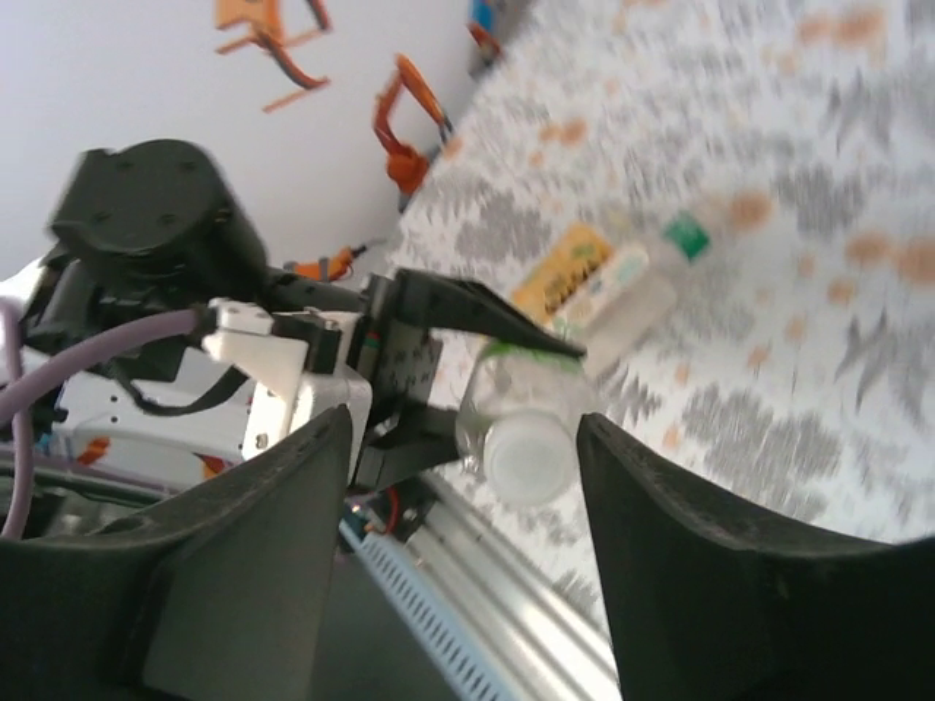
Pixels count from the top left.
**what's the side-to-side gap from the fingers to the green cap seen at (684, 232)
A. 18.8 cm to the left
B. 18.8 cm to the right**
B.

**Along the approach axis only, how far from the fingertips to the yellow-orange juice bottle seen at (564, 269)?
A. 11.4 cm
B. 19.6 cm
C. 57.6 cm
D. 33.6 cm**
D.

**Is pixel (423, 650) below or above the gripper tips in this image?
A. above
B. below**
B.

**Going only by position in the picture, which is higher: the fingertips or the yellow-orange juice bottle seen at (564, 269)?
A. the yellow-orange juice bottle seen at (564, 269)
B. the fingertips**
A.

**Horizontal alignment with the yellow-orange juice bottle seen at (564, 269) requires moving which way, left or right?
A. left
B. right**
B.

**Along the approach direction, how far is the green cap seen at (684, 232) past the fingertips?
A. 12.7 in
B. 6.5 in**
A.

